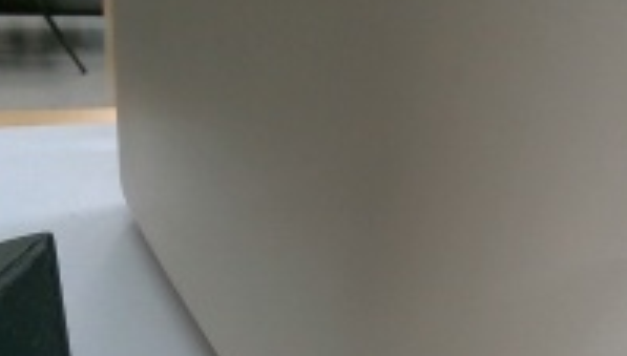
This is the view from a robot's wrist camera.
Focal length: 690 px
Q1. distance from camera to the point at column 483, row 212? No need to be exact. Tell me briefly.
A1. Approximately 116 mm.

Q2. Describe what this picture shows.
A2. A large, plain grey-beige surface fills most of the close-up view, with a pale white surface beside it and a dark object poking in at the lower left corner.

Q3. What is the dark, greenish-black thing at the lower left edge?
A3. It's probably part of the gripper, likely the tip of a finger or jaw.

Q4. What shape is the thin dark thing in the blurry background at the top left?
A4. It is a thin, straight, slanted line, like a rod.

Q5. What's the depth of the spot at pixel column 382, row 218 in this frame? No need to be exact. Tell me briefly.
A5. Around 126 mm.

